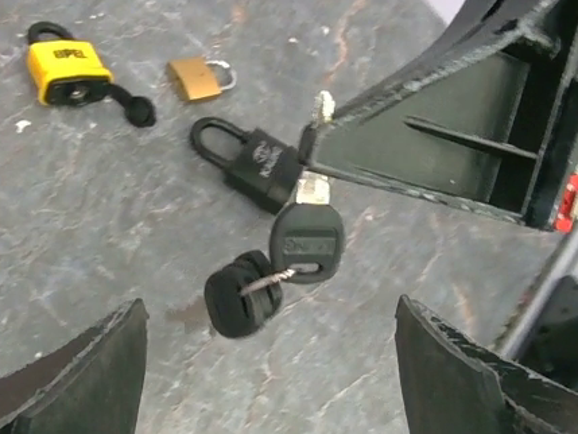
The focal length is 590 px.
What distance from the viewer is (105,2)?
467mm

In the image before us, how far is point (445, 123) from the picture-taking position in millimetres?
205

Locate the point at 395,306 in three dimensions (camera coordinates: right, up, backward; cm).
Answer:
(8.6, -7.3, -46.9)

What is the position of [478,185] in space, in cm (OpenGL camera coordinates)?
(6.9, 1.1, -21.4)

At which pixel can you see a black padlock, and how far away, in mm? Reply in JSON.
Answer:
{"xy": [255, 159], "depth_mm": 433}

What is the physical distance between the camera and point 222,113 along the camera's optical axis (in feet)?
1.555

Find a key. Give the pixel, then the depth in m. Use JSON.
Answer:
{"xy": [309, 239], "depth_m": 0.198}

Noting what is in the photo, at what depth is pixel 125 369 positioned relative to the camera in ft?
0.401

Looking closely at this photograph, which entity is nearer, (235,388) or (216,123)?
(235,388)

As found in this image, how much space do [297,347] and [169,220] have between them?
0.415 feet

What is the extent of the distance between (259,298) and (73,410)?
12.4 cm

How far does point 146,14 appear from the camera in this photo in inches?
18.97

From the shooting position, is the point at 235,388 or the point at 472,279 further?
the point at 472,279

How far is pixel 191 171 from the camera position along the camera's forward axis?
0.434m

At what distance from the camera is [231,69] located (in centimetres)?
49.7

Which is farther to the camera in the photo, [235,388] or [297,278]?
[235,388]

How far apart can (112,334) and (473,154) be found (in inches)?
5.84

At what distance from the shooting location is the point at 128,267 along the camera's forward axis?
0.378 meters

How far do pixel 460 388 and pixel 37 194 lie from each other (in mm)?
336
